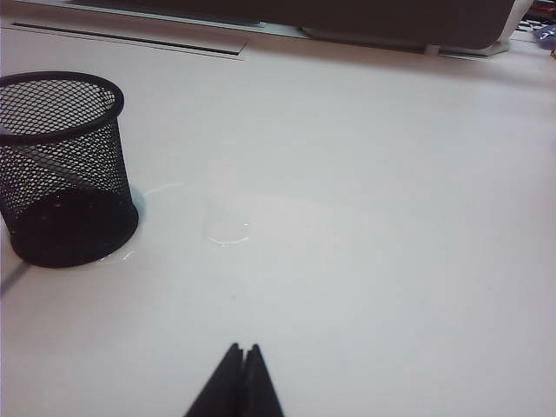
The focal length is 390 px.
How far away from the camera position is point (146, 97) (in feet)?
1.55

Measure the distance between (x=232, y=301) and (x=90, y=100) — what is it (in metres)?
0.16

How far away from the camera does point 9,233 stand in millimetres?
283

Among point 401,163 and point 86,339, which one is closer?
point 86,339

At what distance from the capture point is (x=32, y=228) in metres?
0.26

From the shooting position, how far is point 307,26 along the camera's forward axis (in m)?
0.70

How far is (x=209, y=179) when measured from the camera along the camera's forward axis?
0.35 meters

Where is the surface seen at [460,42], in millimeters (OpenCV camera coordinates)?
(300, -280, 674)

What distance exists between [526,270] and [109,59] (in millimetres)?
558

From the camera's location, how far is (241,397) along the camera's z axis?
0.09m

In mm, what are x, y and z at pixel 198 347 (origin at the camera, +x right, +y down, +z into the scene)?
(-48, 80, 227)

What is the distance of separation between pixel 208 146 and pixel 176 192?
0.08 metres

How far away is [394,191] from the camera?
36.8 cm

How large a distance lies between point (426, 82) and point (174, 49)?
0.39 meters

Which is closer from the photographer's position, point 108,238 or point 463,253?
point 108,238

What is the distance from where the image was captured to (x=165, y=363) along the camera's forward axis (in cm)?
21.7
